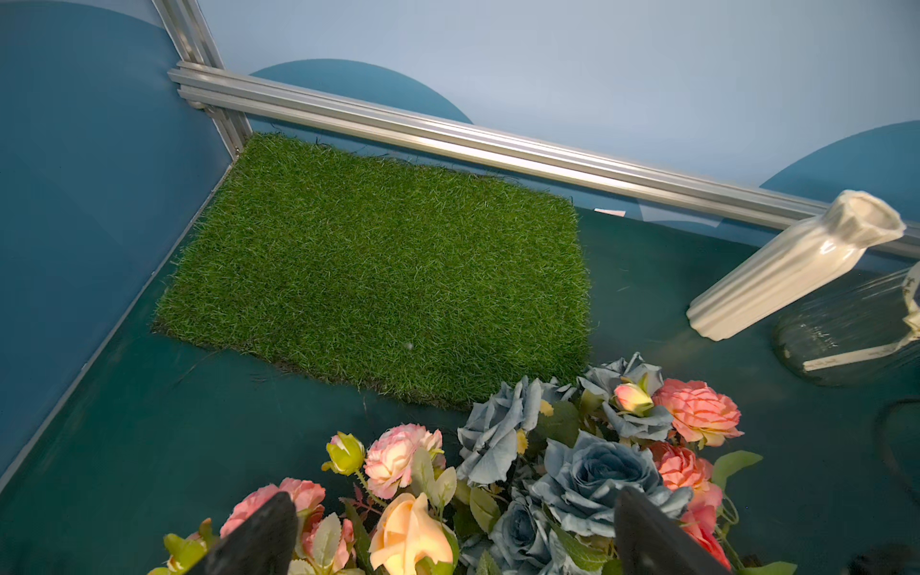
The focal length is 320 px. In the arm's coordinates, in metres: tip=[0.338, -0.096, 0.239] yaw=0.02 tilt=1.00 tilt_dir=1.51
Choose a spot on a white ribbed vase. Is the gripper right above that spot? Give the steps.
White ribbed vase: at (819, 248)
Spot straight below the gripper: (421, 509)
Offset right in the image ≈ 0.334 m
Offset up in the image ≈ 0.183 m
Image right, in the arm's axes = (cos(yaw), sin(yaw)) = (cos(0.02), sin(0.02)) = (1.000, 0.020)
Image up, in the arm's axes = (-sin(yaw), cos(yaw)) = (-0.020, 1.000)
Move = offset right * image right + offset up * image up = 0.334 * (1.000, 0.020) + 0.183 * (-0.020, 1.000) = (0.330, 0.190) m
Target = tip + move = (0.338, -0.096) + (0.330, 0.190) = (0.668, 0.094) m
Distance to move = sqrt(0.330^2 + 0.190^2) = 0.381 m
Lined up (within 0.02 m)? 0.381 >= 0.02, so no
